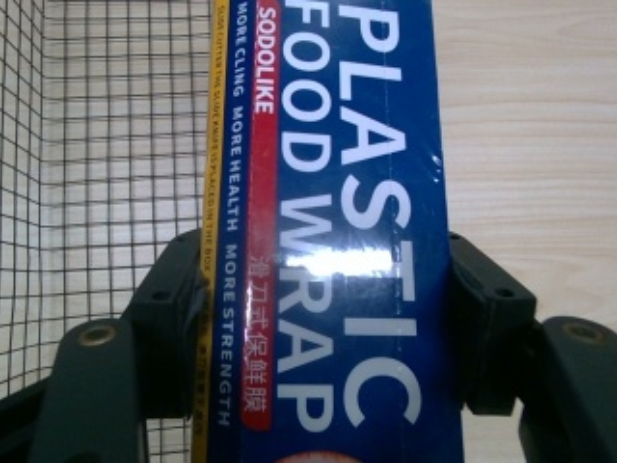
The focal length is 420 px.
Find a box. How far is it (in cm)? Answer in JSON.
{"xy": [326, 388], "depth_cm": 7.7}
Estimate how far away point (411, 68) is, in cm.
9.6
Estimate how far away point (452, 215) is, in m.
0.26
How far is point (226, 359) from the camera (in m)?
0.08
